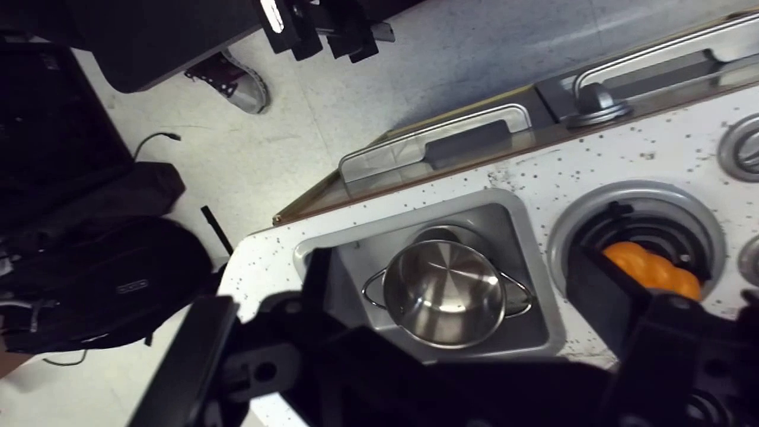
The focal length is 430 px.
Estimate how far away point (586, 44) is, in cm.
89.7
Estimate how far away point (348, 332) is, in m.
0.096
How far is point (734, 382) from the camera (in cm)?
11.3
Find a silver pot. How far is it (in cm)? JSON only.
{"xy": [443, 285], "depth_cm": 51.2}
